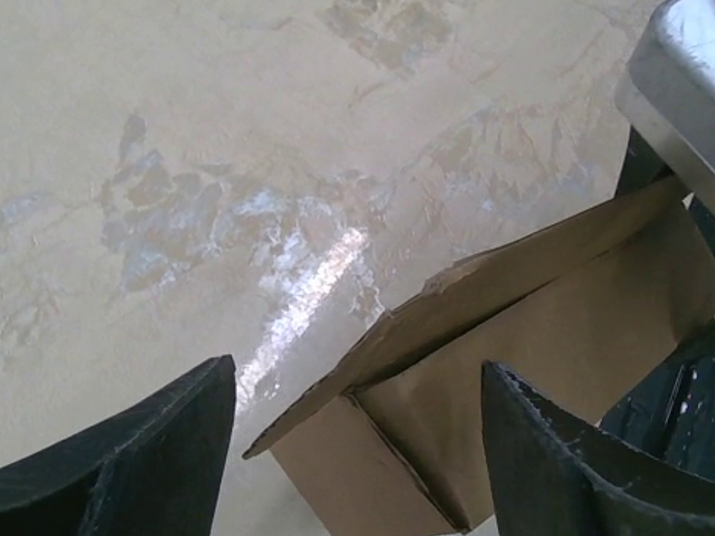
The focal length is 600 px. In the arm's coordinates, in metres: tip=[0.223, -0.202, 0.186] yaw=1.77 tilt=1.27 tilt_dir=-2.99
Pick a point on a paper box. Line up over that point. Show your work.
Paper box: at (584, 303)
Where the gripper would land: (351, 381)
Gap right in the picture ≈ 0.084 m
Gap up in the picture ≈ 0.037 m
Picture right, in the arm's axes = (cos(yaw), sin(yaw)) = (cos(1.77), sin(1.77)) = (-0.198, 0.980)
Picture up, in the arm's axes = (-sin(yaw), cos(yaw)) = (-0.980, -0.198)
Move = gap right × picture right + gap up × picture up = 0.084 × (-0.198, 0.980) + 0.037 × (-0.980, -0.198) = (-0.053, 0.075) m
Target = tip + move = (0.223, -0.202) + (-0.053, 0.075) = (0.170, -0.127) m
Distance to move = √((-0.053)² + 0.075²) = 0.092 m
Lined up already (within 0.02 m)? 0.092 ≥ 0.02, so no
